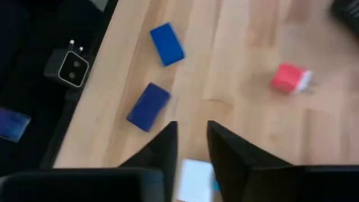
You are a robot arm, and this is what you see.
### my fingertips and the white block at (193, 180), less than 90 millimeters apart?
no

